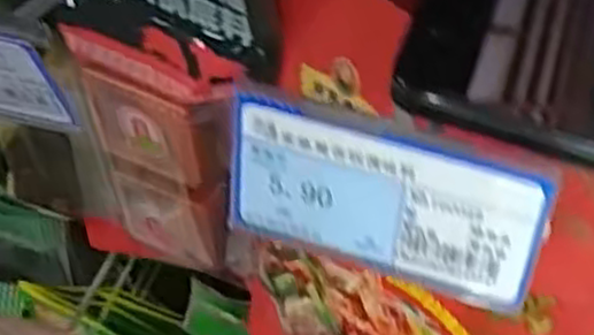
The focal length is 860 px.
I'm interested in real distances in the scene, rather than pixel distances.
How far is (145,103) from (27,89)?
0.151 meters

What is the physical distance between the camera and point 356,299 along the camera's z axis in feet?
1.237

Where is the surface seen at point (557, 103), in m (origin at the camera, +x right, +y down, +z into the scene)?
(0.064, -0.016, 0.205)

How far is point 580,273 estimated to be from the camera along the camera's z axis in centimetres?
28.7

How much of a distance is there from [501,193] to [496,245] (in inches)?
0.59

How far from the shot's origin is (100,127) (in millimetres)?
437

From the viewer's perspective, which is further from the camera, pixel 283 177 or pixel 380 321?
pixel 380 321

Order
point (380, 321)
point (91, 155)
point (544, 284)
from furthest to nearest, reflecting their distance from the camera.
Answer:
1. point (91, 155)
2. point (380, 321)
3. point (544, 284)

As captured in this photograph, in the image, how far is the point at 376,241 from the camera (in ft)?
0.721

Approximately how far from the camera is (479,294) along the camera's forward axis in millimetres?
215

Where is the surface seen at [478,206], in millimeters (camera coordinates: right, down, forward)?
(43, 9, 201)

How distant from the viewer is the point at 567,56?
0.213 metres

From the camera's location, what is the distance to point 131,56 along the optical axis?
15.14 inches

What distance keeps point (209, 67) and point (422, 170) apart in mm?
180

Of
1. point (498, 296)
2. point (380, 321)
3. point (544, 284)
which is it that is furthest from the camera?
point (380, 321)

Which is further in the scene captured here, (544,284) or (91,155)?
(91,155)

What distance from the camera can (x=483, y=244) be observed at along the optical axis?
0.676 ft

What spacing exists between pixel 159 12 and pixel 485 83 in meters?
0.199

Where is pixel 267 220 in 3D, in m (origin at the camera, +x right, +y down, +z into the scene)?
(-0.008, 0.014, 0.231)

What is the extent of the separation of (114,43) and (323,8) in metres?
0.107

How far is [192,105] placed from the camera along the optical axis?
1.263ft

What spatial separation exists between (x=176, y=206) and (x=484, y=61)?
271 mm
